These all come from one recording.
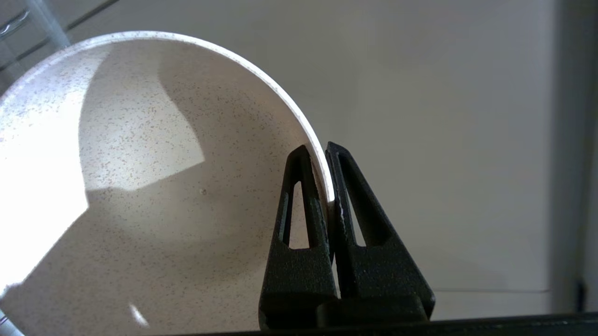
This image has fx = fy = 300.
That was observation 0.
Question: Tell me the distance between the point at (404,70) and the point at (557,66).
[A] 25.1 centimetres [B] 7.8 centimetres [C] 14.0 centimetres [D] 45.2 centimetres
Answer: [B]

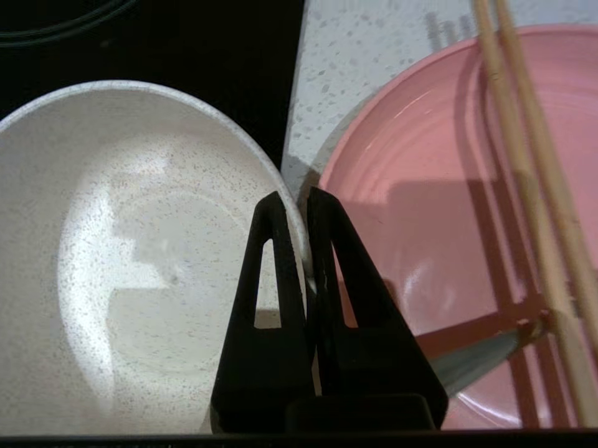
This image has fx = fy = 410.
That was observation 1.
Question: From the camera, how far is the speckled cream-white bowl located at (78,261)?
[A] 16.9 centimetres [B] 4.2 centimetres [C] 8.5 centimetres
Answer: [A]

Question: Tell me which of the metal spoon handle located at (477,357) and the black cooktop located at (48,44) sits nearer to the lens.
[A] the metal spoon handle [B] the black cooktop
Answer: [A]

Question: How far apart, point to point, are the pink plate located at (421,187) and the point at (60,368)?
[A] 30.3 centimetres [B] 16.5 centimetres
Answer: [B]

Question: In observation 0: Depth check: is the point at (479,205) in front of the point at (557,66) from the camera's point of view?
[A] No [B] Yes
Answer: [A]

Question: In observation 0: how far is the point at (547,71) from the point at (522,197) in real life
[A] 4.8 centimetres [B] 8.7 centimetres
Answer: [B]

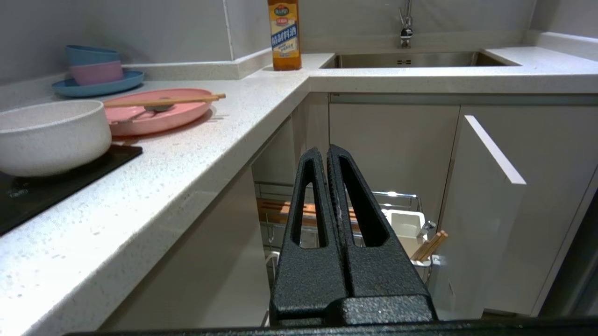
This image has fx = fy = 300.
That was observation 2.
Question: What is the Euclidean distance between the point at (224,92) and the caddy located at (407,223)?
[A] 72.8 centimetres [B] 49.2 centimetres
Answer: [B]

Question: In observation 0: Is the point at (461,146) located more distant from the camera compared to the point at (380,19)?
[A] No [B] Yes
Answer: [B]

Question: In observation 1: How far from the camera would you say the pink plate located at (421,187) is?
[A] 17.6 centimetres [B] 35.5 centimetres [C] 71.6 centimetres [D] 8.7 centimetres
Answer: [A]

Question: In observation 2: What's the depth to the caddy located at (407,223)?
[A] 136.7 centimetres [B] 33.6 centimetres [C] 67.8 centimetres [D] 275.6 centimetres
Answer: [C]

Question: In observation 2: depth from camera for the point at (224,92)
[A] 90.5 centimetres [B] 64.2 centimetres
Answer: [B]

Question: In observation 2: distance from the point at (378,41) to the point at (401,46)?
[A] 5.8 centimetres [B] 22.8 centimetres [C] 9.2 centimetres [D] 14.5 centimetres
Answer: [C]

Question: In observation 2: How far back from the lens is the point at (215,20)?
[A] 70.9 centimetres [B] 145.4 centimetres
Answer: [A]

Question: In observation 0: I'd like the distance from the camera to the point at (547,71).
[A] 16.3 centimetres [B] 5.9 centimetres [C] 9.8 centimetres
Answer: [A]

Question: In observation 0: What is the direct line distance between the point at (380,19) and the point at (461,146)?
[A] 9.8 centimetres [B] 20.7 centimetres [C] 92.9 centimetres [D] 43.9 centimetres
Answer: [A]

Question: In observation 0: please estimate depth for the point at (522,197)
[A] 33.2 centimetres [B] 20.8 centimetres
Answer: [B]

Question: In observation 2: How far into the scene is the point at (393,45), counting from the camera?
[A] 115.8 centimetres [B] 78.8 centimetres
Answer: [A]

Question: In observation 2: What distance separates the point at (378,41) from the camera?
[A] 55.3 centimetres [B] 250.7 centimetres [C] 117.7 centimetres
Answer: [C]

